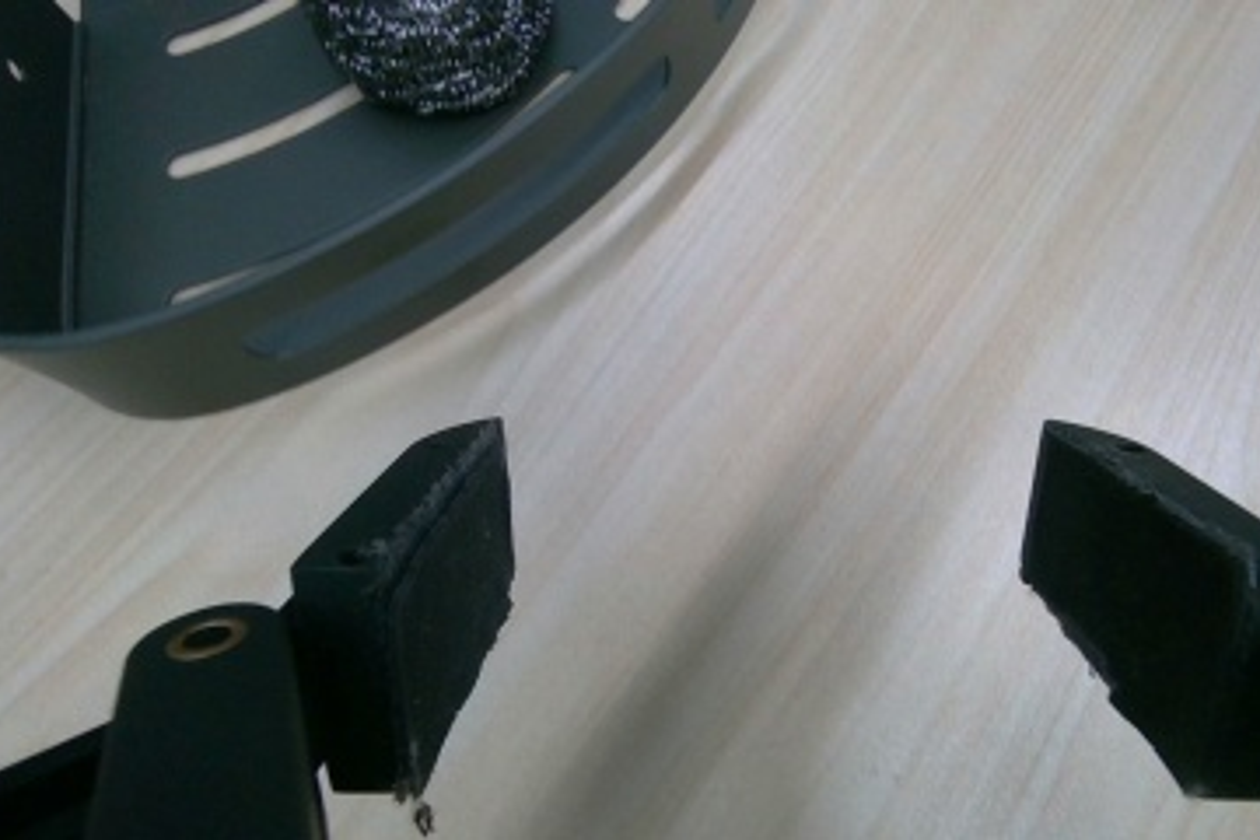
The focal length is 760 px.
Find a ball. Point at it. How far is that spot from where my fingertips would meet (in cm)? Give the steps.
Where the fingertips would meet: pixel (768, 470), depth ≈ 11.4 cm
Ball: pixel (432, 50), depth ≈ 17.5 cm
Ahead = object depth − fingertip depth = 17.5 − 11.4 = 6.1 cm
Right of the fingertips ≈ -7.3 cm
Down from the fingertips ≈ -9.3 cm
Distance = √(ahead² + right² + down²) = √(6.1² + (-7.3)² + (-9.3)²) = 13.3 cm
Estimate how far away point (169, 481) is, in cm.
16.9
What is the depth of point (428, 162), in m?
0.20
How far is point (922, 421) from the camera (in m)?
0.17
